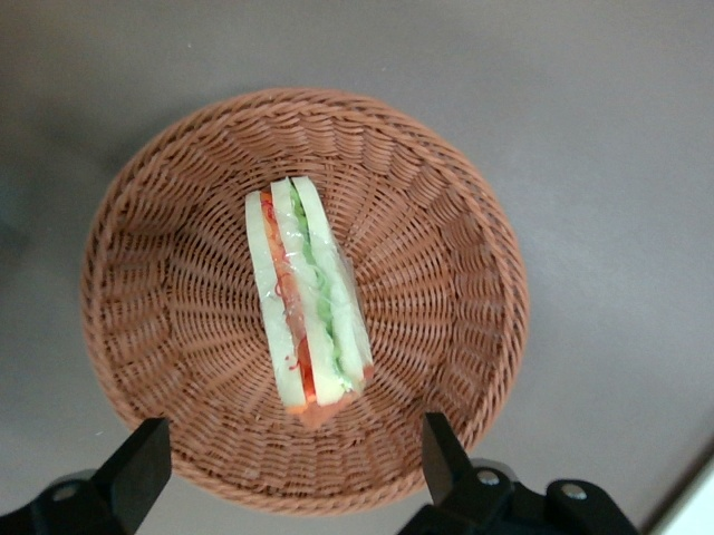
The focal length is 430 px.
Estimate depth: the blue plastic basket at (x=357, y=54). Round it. Blue plastic basket not visible
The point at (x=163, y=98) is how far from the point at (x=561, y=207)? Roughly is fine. Approx. 298 millimetres
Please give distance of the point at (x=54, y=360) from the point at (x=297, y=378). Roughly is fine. Approx. 245 millimetres
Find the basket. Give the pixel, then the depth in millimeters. (x=469, y=256), 295 millimetres
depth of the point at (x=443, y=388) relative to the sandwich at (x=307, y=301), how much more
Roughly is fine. Approx. 87 millimetres
